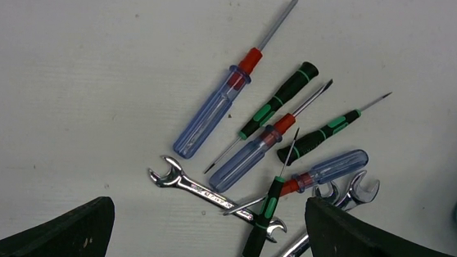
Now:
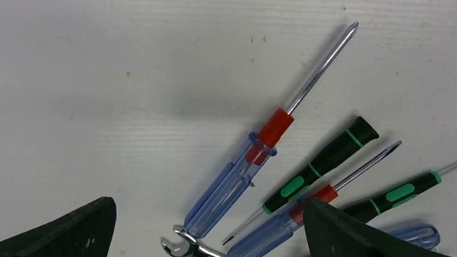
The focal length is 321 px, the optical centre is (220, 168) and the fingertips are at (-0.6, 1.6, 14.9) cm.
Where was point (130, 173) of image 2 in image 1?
[127, 101]
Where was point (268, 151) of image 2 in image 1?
[244, 78]
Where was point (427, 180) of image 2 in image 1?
[353, 113]
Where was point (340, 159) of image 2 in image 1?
[296, 88]
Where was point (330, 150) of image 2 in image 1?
[288, 84]
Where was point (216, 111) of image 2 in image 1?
[203, 52]
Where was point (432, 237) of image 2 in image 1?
[363, 157]
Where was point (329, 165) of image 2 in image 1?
[288, 93]
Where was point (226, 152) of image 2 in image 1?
[210, 86]
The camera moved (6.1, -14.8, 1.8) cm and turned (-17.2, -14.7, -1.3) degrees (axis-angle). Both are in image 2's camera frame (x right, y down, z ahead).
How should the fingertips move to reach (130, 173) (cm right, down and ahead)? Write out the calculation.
In image 1: (127, 101)
Lens distortion: small
Corrected for the turn = (127, 101) rotated by (17.2, 14.7, 1.3) degrees = (210, -6)
Parallax in y = -6 - 173 = -179 px
Pixels from centre = -6 - 168 = -174 px
Depth = (focal length * move down - pixels from centre * move ahead) / parallax = (321 * (-14.8) - (-174) * 1.8) / (-179) = (-4750.8 - (-313.2)) / (-179) = -4437.6 / (-179) = 24.8 cm
Right of the camera = (x - centre x) * depth / focal length = (130 - 220) * 24.8 / 321 = -7.0 cm
Down from the camera = (y - centre y) * depth / focal length = (173 - 168) * 24.8 / 321 = 0.4 cm
Offset = (right, down, depth) - fingertips = (-7.0, 0.4, 24.8) - (-0.6, 1.6, 14.9) = (-6.4, -1.2, 9.9) cm
Between the fingers? no
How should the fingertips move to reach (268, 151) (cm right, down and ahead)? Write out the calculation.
In image 1: (244, 78)
Lens distortion: small
Corrected for the turn = (244, 78) rotated by (17.2, 14.7, 1.3) degrees = (345, -48)
Parallax in y = -48 - 151 = -199 px
Pixels from centre = -48 - 168 = -216 px
Depth = (focal length * move down - pixels from centre * move ahead) / parallax = (321 * (-14.8) - (-216) * 1.8) / (-199) = (-4750.8 - (-388.8)) / (-199) = -4362 / (-199) = 21.9 cm
Right of the camera = (x - centre x) * depth / focal length = (268 - 220) * 21.9 / 321 = 3.3 cm
Down from the camera = (y - centre y) * depth / focal length = (151 - 168) * 21.9 / 321 = -1.2 cm
Offset = (right, down, depth) - fingertips = (3.3, -1.2, 21.9) - (-0.6, 1.6, 14.9) = (3.9, -2.8, 7.0) cm
Between the fingers? no
